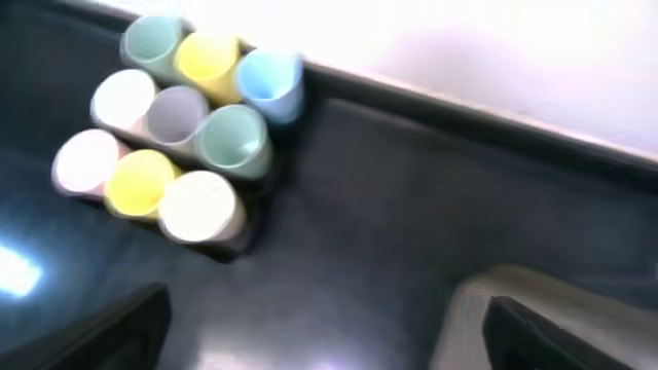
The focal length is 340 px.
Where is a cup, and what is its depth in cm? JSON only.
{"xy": [270, 71], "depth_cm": 37.8}
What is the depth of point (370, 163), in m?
0.41
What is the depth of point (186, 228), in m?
0.33
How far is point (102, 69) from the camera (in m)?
0.48
